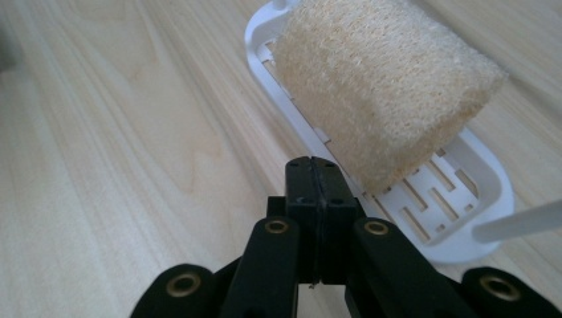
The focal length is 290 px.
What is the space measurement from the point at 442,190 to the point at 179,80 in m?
0.154

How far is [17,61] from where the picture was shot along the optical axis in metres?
0.179

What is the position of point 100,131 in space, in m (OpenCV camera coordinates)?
(-0.099, -0.015, 0.158)

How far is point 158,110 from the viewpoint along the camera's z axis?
6.38 inches

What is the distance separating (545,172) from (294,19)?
146 mm

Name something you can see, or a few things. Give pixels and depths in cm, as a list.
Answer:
- loofah sponge [383, 85]: 10.1 cm
- white slotted holder [477, 174]: 13.7 cm

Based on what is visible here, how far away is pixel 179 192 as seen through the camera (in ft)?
0.471

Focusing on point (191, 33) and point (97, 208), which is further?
point (191, 33)

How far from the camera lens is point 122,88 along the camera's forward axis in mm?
169

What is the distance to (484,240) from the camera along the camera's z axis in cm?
11.6

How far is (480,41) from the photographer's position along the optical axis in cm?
17.8

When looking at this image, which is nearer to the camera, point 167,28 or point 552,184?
point 552,184

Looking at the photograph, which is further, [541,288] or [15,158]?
[15,158]

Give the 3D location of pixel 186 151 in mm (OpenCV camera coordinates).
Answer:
(-50, -4, 152)

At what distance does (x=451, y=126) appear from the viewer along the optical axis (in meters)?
0.101

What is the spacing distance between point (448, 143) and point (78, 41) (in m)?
0.229

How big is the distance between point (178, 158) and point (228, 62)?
2.62 inches

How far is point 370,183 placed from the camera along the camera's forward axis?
11.5 cm
